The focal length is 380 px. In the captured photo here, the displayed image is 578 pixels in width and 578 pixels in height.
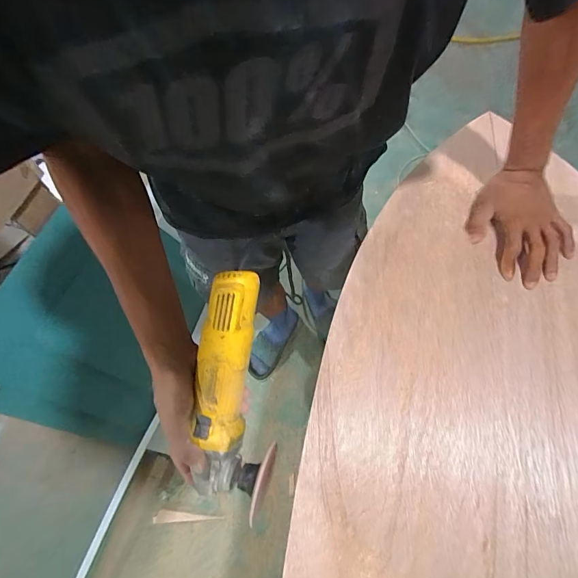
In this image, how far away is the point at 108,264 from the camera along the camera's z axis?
0.41 m

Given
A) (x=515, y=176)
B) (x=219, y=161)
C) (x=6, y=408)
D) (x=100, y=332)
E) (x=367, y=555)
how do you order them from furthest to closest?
(x=100, y=332) > (x=6, y=408) > (x=515, y=176) > (x=367, y=555) > (x=219, y=161)

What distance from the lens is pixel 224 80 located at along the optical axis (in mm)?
257

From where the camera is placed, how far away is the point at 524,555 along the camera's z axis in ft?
1.29

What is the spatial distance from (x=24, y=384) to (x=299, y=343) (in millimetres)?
786

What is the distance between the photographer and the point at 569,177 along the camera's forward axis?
1.917 ft

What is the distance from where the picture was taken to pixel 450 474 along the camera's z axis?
1.404ft

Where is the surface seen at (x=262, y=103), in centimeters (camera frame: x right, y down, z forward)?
(-1.9, -13.5, 28.3)

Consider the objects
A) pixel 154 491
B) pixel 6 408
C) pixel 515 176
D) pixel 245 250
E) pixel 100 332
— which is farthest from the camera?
pixel 154 491

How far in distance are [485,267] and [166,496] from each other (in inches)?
44.68

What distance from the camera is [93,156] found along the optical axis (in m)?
0.38

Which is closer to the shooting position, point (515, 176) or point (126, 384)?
point (515, 176)

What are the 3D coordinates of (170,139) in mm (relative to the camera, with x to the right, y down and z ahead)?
(-92, -117, 303)

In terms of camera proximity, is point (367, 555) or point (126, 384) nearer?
point (367, 555)

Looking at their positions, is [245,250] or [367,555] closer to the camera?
[367,555]

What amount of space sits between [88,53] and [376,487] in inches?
18.60

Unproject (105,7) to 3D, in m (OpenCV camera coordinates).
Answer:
(-0.099, -0.152, 0.214)

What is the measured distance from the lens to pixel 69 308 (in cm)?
100.4

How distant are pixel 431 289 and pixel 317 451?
0.26 meters

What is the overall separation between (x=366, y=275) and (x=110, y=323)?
0.84 metres

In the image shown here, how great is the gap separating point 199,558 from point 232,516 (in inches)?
5.31

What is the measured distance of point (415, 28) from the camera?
0.844 ft

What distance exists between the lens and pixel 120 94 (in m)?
0.27
